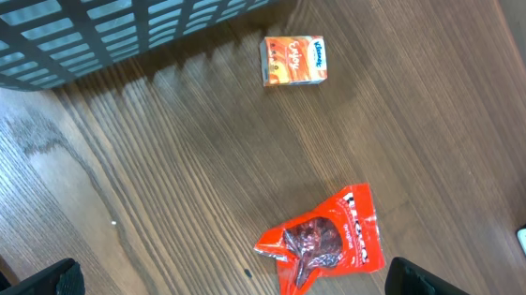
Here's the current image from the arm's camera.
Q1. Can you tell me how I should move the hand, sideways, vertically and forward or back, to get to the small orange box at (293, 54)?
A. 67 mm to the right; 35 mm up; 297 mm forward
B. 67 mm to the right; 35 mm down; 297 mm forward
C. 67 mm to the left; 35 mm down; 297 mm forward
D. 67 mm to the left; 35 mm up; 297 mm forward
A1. A. 67 mm to the right; 35 mm up; 297 mm forward

